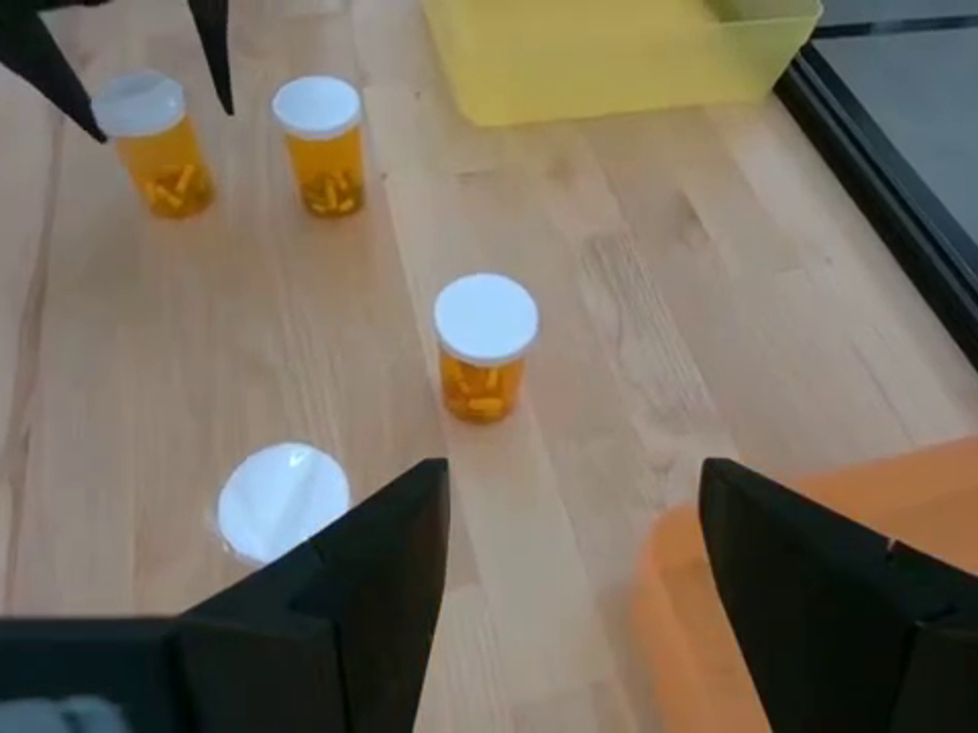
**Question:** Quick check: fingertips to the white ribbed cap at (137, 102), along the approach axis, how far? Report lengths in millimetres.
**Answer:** about 262 mm

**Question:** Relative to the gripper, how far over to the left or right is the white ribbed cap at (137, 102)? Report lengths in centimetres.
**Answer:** left: 19.9 cm

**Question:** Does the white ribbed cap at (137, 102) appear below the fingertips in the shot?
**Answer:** no

